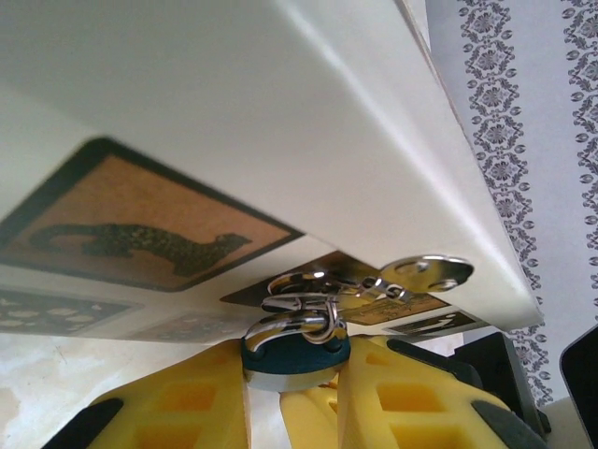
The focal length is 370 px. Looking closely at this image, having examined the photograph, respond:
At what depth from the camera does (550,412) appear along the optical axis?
0.142 metres

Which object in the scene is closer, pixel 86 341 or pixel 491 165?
pixel 86 341

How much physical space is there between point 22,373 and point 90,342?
0.069 ft

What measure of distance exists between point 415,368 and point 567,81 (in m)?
0.635

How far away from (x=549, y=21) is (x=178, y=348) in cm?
67.2

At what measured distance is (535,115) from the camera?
0.553 metres

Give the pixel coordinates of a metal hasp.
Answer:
(425, 273)

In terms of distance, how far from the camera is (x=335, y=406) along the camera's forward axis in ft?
0.368

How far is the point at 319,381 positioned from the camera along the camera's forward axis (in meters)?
0.083

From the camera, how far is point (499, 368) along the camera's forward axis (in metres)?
0.151

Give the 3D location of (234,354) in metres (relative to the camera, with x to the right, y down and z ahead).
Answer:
(-0.013, 0.029, 0.082)

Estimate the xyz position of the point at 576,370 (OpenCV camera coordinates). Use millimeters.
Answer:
(94, 48, 121)

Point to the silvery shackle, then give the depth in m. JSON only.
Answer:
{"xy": [297, 323], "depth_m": 0.074}

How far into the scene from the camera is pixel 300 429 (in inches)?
4.58

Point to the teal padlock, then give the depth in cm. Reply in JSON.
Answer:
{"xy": [295, 355], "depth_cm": 7.9}

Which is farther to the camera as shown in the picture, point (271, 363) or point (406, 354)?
point (406, 354)

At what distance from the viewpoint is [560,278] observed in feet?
1.799

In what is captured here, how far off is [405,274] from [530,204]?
60.9 cm

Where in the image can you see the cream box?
(280,112)

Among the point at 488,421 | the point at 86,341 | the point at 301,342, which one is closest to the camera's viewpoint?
the point at 488,421

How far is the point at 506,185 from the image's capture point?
582mm
